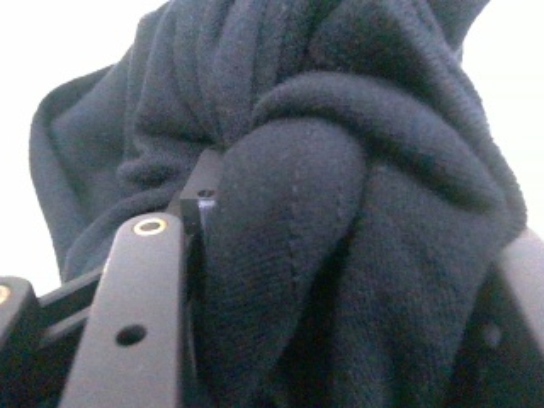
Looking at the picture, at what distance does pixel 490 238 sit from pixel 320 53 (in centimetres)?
4.3

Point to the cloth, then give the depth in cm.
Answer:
(349,109), 5.9 cm

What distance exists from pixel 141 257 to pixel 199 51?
0.169ft

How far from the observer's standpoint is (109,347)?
46mm

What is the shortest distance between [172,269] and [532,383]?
0.169 ft

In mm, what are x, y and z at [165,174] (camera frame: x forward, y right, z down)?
(101, -29, -8)

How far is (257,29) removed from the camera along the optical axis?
75mm

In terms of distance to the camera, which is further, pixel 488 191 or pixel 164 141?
pixel 164 141

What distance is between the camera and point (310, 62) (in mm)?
69

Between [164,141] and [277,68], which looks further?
[164,141]

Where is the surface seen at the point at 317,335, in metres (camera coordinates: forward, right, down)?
(0.060, 0.007, 0.022)

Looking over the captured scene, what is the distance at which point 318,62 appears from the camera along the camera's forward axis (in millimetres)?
68

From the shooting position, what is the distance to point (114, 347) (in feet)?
0.152

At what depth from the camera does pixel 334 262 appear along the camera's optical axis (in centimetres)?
5.9

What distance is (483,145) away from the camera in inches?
2.36

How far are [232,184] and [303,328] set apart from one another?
0.027 m

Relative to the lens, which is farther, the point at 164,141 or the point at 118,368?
the point at 164,141

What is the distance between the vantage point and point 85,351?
0.046m
